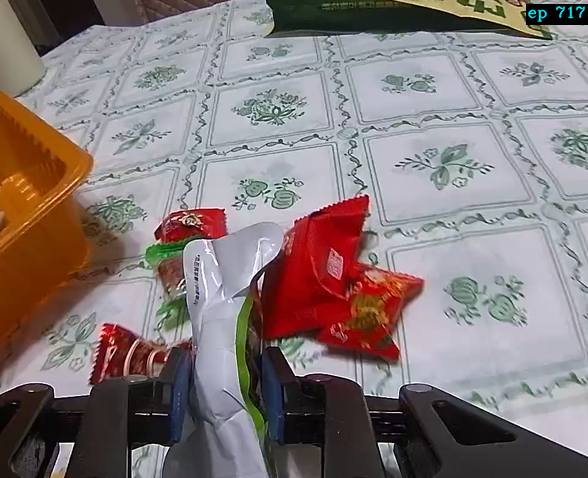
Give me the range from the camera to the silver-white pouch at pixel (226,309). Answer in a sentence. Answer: The silver-white pouch at pixel (226,309) sits about 13.9 cm away.
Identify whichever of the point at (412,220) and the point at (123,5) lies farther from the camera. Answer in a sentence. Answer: That would be the point at (123,5).
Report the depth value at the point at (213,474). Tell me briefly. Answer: Roughly 10.8 cm.
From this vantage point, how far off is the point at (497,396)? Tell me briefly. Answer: Somewhere near 16.1 cm.
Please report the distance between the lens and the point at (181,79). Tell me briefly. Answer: Close to 36.9 cm.
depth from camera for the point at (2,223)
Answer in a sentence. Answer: I'd say 28.3 cm.
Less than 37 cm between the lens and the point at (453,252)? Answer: Yes.
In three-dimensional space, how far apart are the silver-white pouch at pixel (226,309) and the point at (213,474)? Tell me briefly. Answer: Looks like 5.1 cm.
